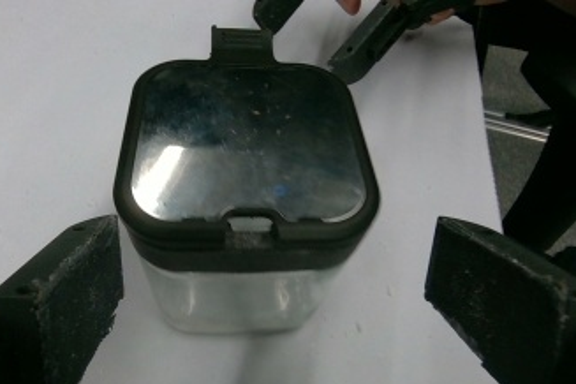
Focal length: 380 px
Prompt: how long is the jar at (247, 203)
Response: about 11.4 cm

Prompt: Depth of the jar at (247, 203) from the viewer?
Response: about 9.9 cm

